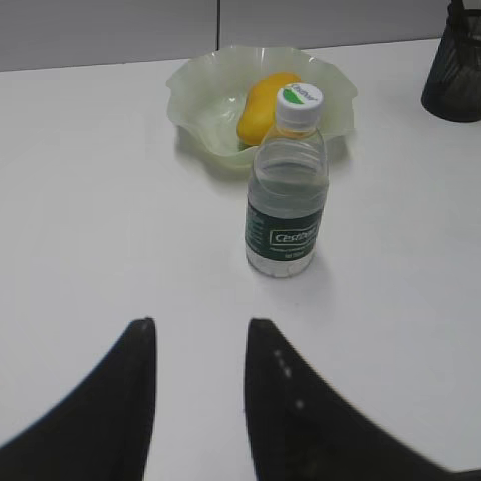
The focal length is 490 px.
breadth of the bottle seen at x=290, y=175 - 5.8 centimeters.
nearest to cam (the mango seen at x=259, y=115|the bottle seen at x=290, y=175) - The bottle.
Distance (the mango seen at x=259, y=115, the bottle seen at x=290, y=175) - 18.8 centimeters.
